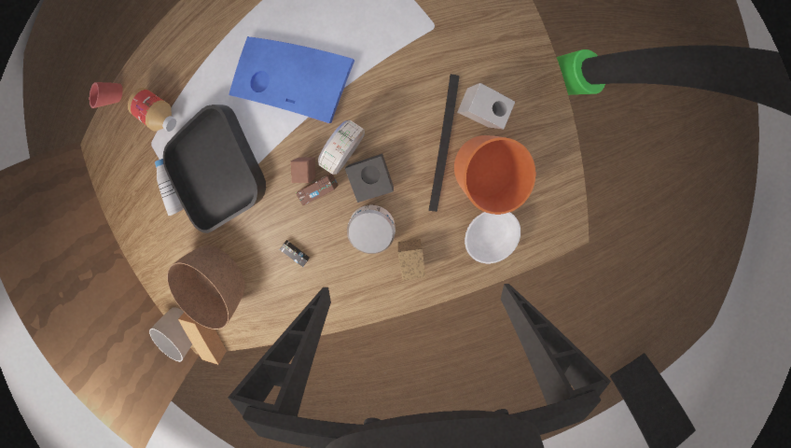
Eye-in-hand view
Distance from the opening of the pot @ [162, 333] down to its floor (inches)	4.6 inches
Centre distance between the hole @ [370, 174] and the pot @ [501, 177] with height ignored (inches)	7.9 inches
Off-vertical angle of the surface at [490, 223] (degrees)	90°
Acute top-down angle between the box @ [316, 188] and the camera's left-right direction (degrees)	25°
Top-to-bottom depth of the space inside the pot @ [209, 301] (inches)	3.9 inches
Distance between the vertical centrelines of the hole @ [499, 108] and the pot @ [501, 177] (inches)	4.0 inches
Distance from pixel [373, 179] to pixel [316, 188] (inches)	3.8 inches
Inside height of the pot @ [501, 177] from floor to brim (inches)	3.0 inches
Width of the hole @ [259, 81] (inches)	1.6 inches
